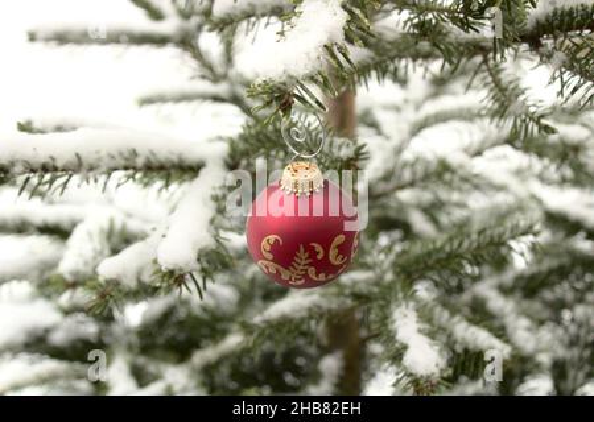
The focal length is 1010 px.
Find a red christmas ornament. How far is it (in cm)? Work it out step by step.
Position in the image: (302, 228)
Endpoints: (301, 162), (302, 288)
Span in pixels = √((302 − 301)² + (288 − 162)²) = 126 px
Physical span ≈ 7.5 cm
Distance from the camera = focal length × physical span ÷ span in pixels = 1010 × 7.5 ÷ 126 = 60.1 cm
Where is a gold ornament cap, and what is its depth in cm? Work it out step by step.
Position in the image: (301, 178)
Endpoints: (280, 182), (322, 176)
Span in pixels = √((322 − 280)² + (182 − 176)²) = 42 px
Physical span ≈ 2.6 cm
Distance from the camera = focal length × physical span ÷ span in pixels = 1010 × 2.6 ÷ 42 = 62.5 cm
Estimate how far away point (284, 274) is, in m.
0.614
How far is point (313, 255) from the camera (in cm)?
60.1
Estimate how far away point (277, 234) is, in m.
0.600
